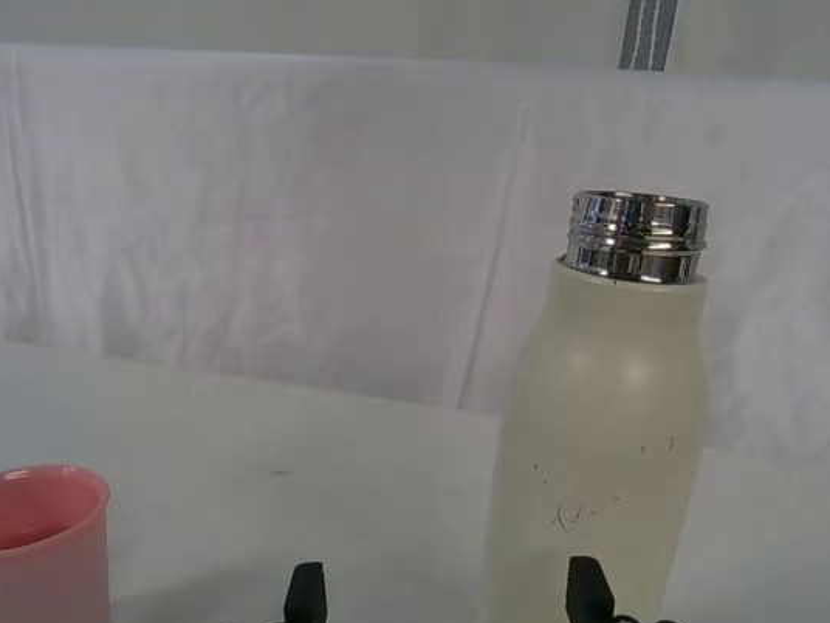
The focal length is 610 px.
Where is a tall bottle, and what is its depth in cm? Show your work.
Position in the image: (606, 417)
Edge pixels: (501, 437), (696, 470)
Size in pixels = √((696 − 501)² + (470 − 437)²) = 198 px
Physical size ≈ 6.8 cm
Depth = focal length × physical size ÷ size in pixels = 610 × 6.8 ÷ 198 = 20.9 cm
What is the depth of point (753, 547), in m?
0.403
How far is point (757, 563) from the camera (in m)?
0.387
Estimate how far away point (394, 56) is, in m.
0.762
